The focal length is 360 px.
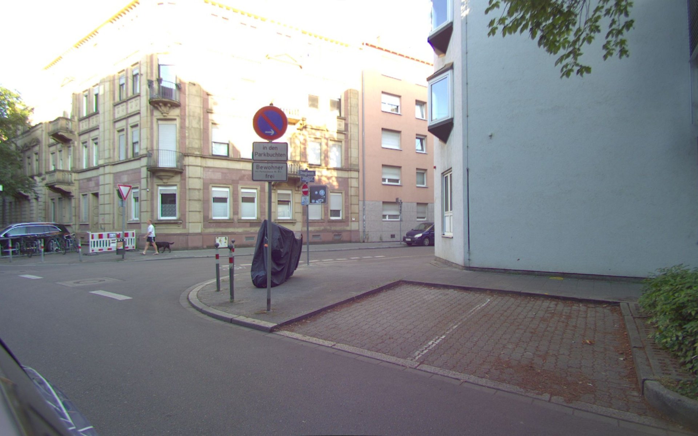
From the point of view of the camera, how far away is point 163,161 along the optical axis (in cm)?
1989

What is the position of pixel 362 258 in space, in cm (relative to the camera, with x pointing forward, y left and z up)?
(1669, -87, -186)

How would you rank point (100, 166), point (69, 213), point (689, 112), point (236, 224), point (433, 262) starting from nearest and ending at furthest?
1. point (689, 112)
2. point (433, 262)
3. point (236, 224)
4. point (100, 166)
5. point (69, 213)

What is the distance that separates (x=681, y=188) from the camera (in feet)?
24.5

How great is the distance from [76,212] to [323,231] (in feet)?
57.6

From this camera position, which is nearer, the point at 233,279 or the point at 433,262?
the point at 233,279

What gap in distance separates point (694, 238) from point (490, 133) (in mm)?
4737

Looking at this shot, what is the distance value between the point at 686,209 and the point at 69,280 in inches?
583

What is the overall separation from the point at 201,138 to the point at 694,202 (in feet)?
66.9

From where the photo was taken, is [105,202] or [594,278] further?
[105,202]

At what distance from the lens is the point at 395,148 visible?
28.4 m

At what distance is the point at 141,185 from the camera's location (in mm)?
20212

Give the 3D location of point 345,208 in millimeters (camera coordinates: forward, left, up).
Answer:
(25604, -149, 605)

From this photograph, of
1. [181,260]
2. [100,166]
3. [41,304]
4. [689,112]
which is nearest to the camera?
[41,304]

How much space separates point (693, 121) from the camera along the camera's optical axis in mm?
7403

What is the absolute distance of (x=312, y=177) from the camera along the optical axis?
1265 cm

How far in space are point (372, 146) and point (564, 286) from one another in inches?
806

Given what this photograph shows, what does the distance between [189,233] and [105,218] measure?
23.5 feet

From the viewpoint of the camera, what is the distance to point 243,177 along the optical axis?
2168 cm

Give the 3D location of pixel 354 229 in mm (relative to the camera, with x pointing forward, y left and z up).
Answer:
(25746, -779, -852)

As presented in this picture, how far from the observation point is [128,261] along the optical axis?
16249 millimetres

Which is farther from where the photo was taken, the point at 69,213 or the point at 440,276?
the point at 69,213

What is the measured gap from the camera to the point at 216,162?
68.4ft
